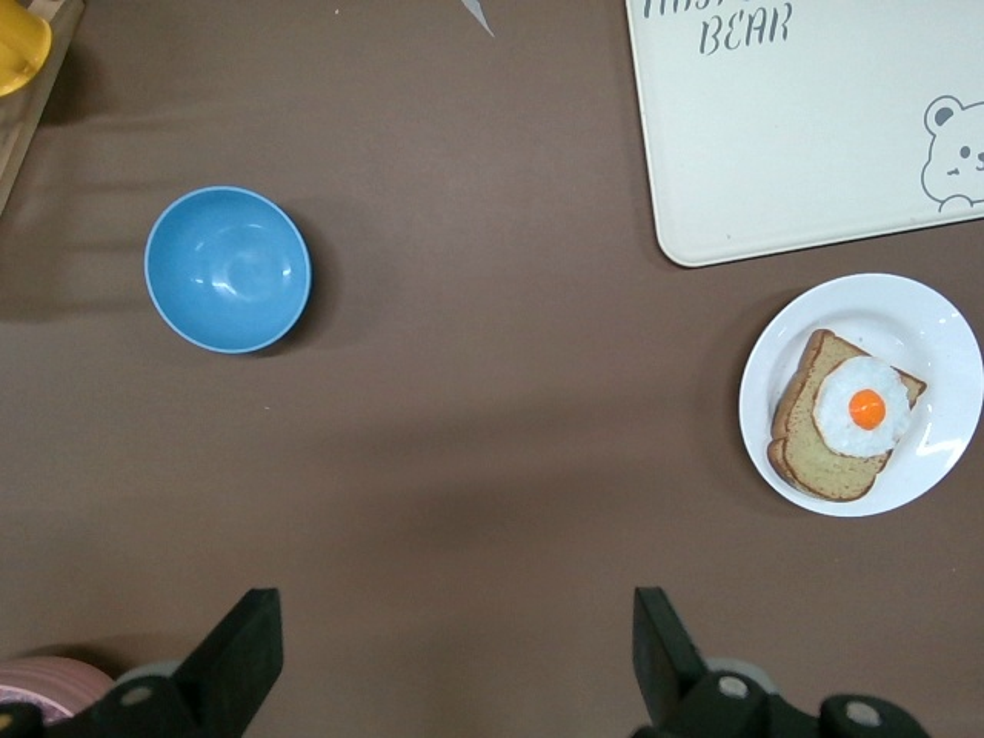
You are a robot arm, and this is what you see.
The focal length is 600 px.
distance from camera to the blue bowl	20.7 in
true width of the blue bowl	5.3 in
